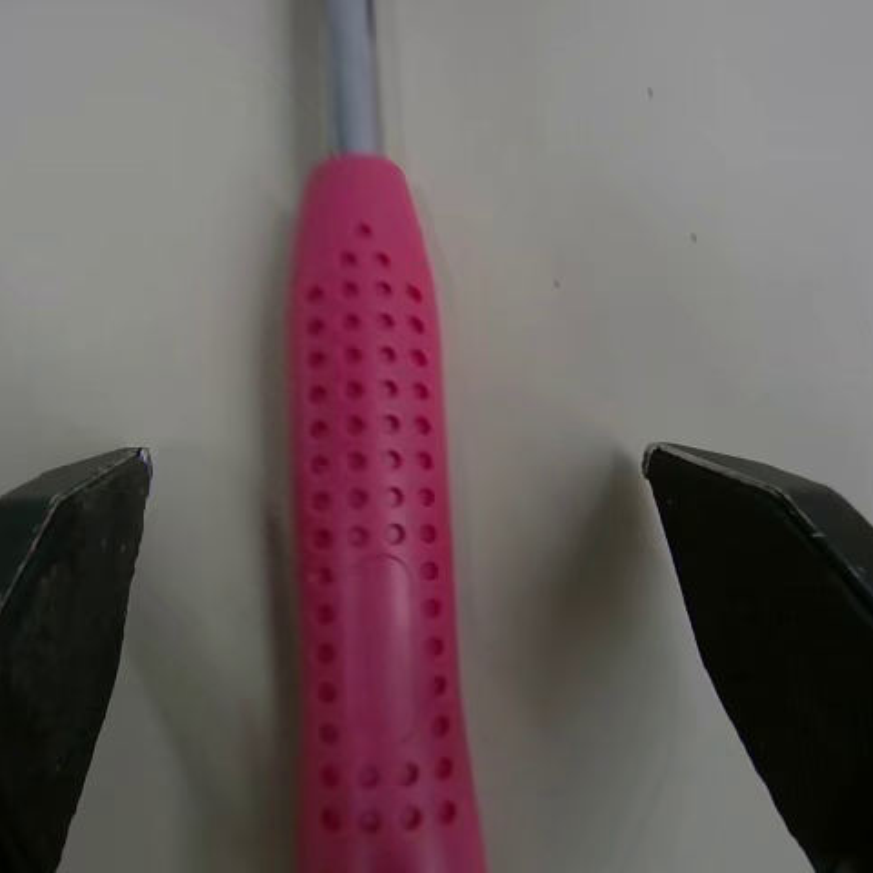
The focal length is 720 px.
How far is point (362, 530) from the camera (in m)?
0.094
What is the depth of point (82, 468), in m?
0.084
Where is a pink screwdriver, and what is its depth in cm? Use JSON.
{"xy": [386, 777], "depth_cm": 8.4}
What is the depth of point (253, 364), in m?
0.114
